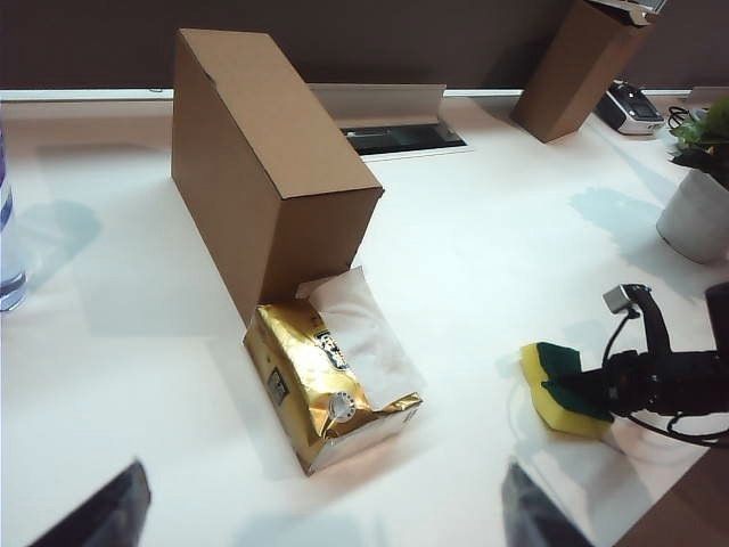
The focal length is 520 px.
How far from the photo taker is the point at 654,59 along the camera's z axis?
136.1 centimetres

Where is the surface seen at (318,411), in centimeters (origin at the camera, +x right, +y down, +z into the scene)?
(-4.3, 10.6, 39.8)

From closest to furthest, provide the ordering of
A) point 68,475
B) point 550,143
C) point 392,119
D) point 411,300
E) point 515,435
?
point 68,475 < point 515,435 < point 411,300 < point 392,119 < point 550,143

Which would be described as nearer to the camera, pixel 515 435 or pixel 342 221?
pixel 342 221

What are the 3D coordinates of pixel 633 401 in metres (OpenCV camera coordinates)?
(0.245, 0.120, 0.491)

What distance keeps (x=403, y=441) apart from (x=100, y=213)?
0.377 m

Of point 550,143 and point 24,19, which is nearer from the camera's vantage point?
point 24,19

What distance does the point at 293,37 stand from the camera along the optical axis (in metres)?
0.711

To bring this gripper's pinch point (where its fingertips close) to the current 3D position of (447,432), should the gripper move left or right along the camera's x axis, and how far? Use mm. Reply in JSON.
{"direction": "right", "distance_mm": 78}

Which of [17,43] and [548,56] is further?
[548,56]

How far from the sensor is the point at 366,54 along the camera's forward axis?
80.3 cm

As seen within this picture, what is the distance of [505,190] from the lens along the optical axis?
2.778 feet

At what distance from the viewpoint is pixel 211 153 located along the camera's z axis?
47.1 centimetres

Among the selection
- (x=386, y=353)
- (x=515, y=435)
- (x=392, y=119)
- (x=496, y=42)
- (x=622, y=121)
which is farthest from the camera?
(x=622, y=121)

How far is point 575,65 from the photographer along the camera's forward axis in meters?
0.932

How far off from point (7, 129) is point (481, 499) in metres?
0.618

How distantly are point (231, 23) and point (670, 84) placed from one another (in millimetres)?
1384

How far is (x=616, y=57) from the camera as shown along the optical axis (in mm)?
949

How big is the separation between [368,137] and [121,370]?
52.8 cm

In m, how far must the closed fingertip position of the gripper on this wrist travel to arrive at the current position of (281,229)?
0.312

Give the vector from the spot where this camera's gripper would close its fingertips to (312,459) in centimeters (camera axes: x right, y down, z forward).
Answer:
(-3.8, 10.5, 30.6)

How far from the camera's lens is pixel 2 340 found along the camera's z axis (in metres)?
0.410

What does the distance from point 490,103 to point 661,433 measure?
73.4 cm

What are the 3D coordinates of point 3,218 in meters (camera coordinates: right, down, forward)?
(-0.264, -0.040, 0.370)

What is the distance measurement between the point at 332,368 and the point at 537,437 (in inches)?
9.54

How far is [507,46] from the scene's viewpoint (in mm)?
968

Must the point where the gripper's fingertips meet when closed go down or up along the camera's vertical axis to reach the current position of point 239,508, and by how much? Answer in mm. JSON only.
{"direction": "down", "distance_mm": 136}
